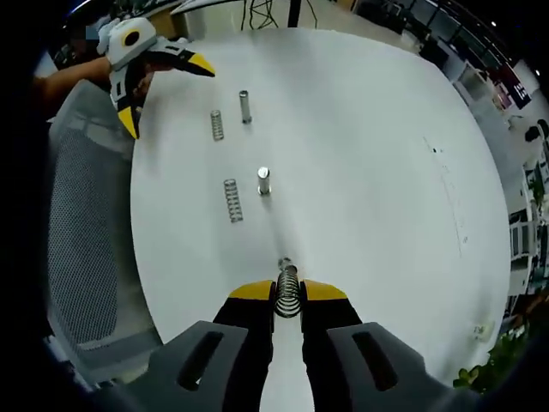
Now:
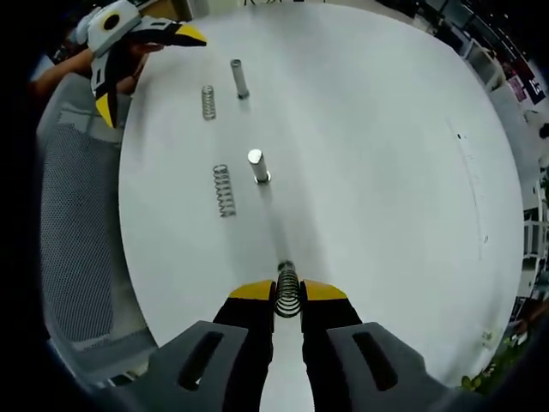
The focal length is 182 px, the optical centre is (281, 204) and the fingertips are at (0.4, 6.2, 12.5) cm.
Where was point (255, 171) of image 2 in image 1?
[260, 183]
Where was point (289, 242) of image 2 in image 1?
[287, 246]
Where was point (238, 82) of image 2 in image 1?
[243, 110]
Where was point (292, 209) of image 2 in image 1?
[289, 217]
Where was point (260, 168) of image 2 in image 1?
[264, 182]
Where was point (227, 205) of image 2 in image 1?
[236, 212]
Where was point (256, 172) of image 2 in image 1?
[261, 185]
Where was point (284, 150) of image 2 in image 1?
[282, 167]
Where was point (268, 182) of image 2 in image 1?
[269, 194]
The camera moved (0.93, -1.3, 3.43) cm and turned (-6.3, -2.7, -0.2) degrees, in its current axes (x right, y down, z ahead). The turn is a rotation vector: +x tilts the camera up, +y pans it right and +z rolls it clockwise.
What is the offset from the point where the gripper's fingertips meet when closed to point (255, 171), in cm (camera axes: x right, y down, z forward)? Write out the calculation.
Same point in image 1: (260, 183)
Lens distortion: too large to triangulate
Depth ≈ 14.8 cm
Right of the camera = (x - centre x) * depth / focal length = (255 - 281) * 14.8 / 182 = -2.1 cm
Down from the camera = (y - centre y) * depth / focal length = (171 - 204) * 14.8 / 182 = -2.7 cm
From the fingertips = (right, down, depth) - fingertips = (-2.1, -2.7, 14.8) - (0.4, 6.2, 12.5) = (-2.5, -8.9, 2.3) cm
Between the fingers? no
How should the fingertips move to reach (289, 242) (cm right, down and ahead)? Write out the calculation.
Same point in image 1: (287, 246)
Lens distortion: small
Corrected for the turn = (287, 246) rotated by (6.3, 2.7, 0.2) degrees = (295, 225)
Shift in y = 225 - 242 = -17 px
Pixels from centre = 225 - 204 = 21 px
Depth = (focal length * move down - pixels from centre * move ahead) / shift = (182 * (-1.3) - 21 * 3.43) / (-17) = (-236.6 - 72.03) / (-17) = -308.63 / (-17) = 18.2 cm
Right of the camera = (x - centre x) * depth / focal length = (289 - 281) * 18.2 / 182 = 0.8 cm
Down from the camera = (y - centre y) * depth / focal length = (242 - 204) * 18.2 / 182 = 3.8 cm
From the fingertips = (right, down, depth) - fingertips = (0.8, 3.8, 18.2) - (0.4, 6.2, 12.5) = (0.4, -2.4, 5.7) cm
Between the fingers? no
